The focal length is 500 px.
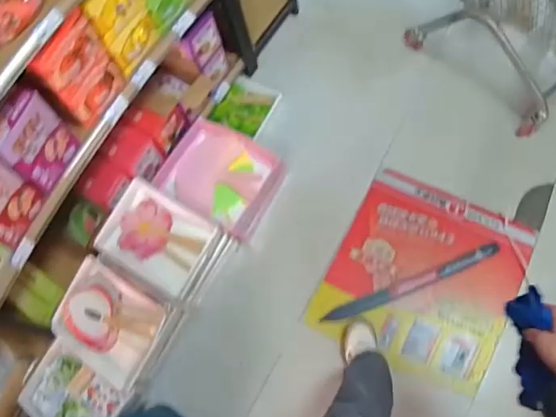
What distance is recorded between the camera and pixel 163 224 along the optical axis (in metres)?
1.43

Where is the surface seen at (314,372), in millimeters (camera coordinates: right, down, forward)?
(94, 461, 1333)

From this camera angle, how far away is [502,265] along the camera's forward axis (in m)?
1.39

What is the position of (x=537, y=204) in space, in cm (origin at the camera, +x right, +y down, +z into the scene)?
(81.7, -0.1, 141.5)

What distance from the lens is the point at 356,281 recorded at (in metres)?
1.46

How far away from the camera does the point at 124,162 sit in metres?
1.44

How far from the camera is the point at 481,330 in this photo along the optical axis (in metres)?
1.33

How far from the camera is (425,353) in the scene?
1346mm

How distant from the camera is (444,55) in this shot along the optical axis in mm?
1620

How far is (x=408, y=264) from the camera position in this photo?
144.4 cm

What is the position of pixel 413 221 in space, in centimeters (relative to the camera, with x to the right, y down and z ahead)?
(42.0, 4.2, 150.2)

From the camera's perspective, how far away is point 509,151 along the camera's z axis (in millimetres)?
1485

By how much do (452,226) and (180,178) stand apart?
85.4 centimetres
